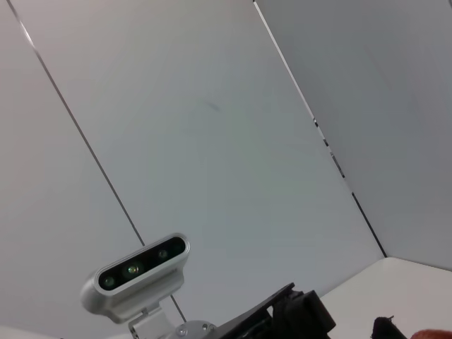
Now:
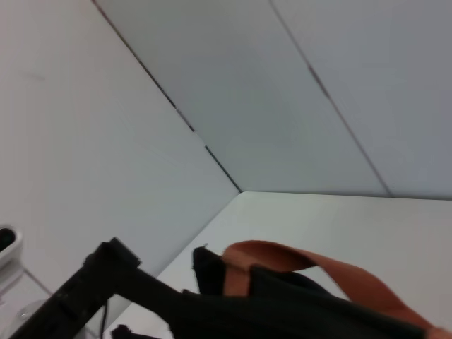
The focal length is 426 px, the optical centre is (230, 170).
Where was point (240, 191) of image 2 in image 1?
[385, 255]
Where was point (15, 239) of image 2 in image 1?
[184, 250]
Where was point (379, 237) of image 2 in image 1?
out of view
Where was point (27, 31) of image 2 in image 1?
[214, 64]
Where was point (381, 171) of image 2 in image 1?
out of view
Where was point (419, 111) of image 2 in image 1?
out of view
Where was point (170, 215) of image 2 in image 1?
[305, 262]
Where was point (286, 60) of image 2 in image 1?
out of view
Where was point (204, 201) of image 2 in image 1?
[343, 257]
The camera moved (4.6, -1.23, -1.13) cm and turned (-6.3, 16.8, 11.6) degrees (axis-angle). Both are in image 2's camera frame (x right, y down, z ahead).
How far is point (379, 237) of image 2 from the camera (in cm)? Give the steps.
Match in image 1: out of view, so can't triangulate
Estimated depth ≈ 53.1 cm
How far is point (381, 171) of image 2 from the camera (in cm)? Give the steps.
Match in image 1: out of view, so can't triangulate
Estimated depth ≈ 57.0 cm
